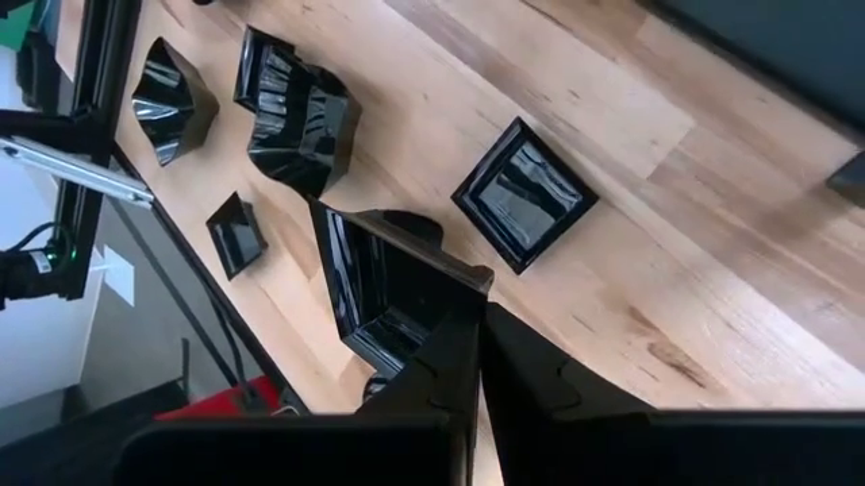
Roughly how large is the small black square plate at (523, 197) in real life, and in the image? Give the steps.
Actual span: about 6.1 cm
Edge pixels: (482, 159), (558, 236)
Span in the image = sqrt((558 - 482)^2 + (236 - 159)^2) = 108 px
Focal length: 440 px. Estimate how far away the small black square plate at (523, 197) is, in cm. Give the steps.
Distance = focal length * actual span / span in the image = 440 * 6.1 / 108 = 24.9 cm
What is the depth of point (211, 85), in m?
0.403
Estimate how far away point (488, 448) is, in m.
0.291
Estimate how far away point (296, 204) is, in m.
0.361
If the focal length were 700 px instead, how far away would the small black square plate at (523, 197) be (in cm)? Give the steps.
Distance = focal length * actual span / span in the image = 700 * 6.1 / 108 = 39.5 cm
